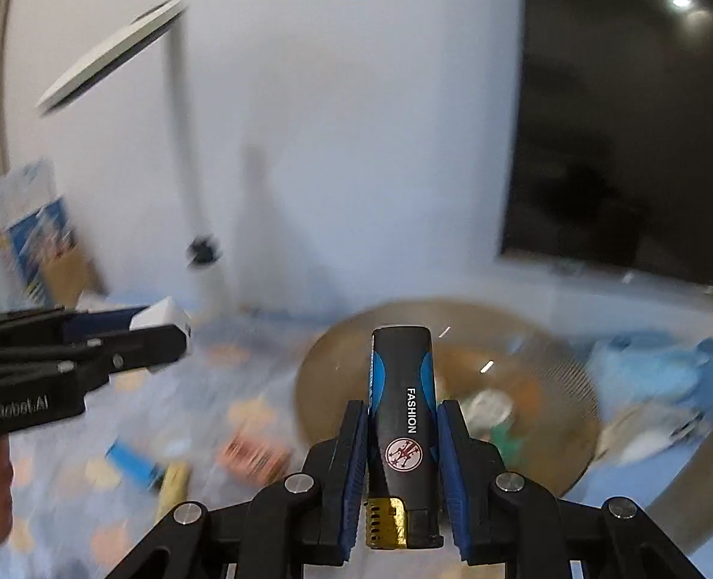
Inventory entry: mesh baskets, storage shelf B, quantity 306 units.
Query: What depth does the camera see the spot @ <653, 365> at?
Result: Roughly 0.318 m from the viewpoint.
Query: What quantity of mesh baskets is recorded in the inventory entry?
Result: 306 units
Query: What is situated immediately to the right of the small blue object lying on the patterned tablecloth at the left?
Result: A small yellow object lies next to it on the tablecloth.
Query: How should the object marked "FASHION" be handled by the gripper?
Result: Grip its sides gently; avoid the metal end.
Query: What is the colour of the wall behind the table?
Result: White
